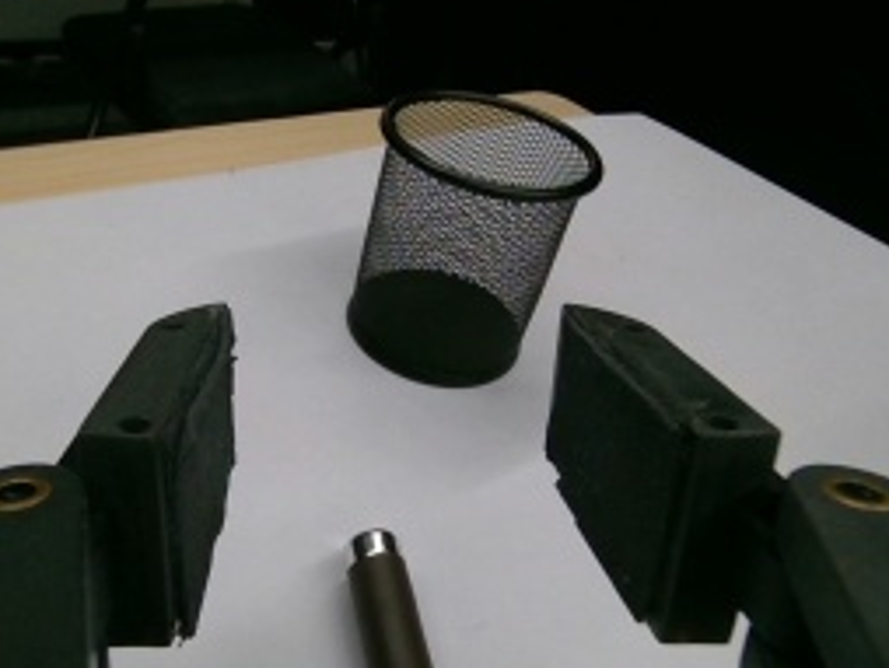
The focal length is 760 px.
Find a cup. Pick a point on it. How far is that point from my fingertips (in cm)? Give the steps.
Where the fingertips would meet: pixel (414, 381), depth ~ 11.2 cm
Cup: pixel (463, 299), depth ~ 30.7 cm
Forward = object depth - fingertip depth = 30.7 - 11.2 = 19.5 cm
Right of the fingertips ~ 3.7 cm
Down from the fingertips ~ -3.0 cm
Distance = sqrt(forward**2 + right**2 + down**2) = sqrt(19.5**2 + 3.7**2 + (-3.0)**2) = 20.1 cm
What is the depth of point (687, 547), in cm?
7.9
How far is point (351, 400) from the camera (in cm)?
31.8
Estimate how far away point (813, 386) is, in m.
0.383
